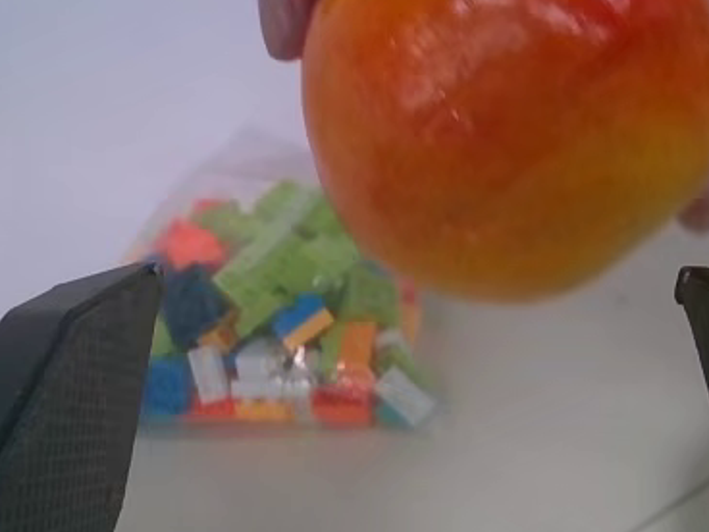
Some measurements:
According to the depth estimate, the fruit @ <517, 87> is 9.9 cm from the camera.
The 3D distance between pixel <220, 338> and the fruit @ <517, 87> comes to 37.5 cm.
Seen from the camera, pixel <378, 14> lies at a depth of 10.7 cm.
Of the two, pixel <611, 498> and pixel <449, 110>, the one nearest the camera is pixel <449, 110>.
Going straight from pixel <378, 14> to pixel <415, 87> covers 1.3 cm.
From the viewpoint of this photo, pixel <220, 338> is 45.4 cm away.
